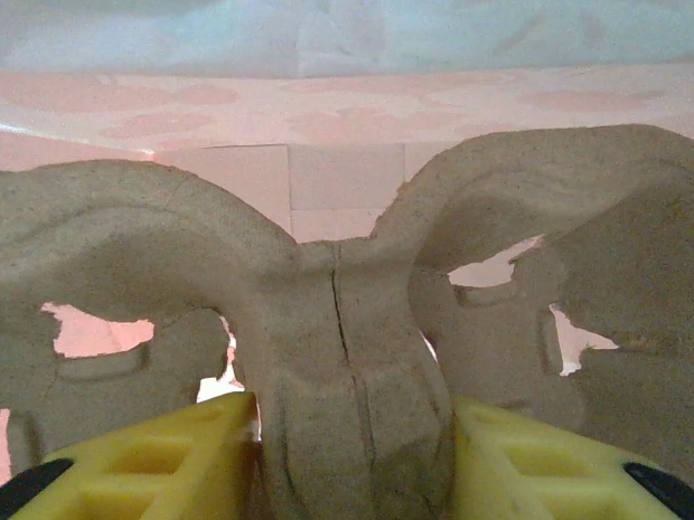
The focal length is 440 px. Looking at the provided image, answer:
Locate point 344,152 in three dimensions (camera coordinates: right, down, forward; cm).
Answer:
(-0.2, -6.0, 24.5)

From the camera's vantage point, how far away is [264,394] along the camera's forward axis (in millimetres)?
72

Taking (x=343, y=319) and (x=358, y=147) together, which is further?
(x=358, y=147)

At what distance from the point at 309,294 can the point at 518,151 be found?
47 millimetres

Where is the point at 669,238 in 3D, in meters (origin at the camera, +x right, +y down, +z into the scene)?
(0.071, -0.005, 0.097)

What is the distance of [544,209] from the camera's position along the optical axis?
0.089 metres

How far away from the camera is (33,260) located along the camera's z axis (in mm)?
72

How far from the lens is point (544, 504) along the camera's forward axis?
0.057m

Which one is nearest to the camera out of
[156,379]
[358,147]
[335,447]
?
[335,447]

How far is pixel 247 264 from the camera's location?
72mm

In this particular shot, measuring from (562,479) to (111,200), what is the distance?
0.263 feet

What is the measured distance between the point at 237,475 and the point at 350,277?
41 millimetres

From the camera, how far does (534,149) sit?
3.25 inches

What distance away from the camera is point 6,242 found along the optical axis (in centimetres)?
7.0

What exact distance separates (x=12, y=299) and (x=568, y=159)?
10.5cm

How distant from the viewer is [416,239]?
3.01 inches

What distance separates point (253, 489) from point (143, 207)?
2.17 inches

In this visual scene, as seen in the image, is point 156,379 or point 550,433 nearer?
point 550,433

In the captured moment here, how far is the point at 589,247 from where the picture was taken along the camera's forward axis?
4.19 inches

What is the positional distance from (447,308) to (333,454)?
1.74 inches

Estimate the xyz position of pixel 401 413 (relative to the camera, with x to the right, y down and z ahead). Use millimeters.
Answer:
(9, 24, 70)

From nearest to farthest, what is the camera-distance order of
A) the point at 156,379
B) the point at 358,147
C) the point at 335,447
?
1. the point at 335,447
2. the point at 156,379
3. the point at 358,147
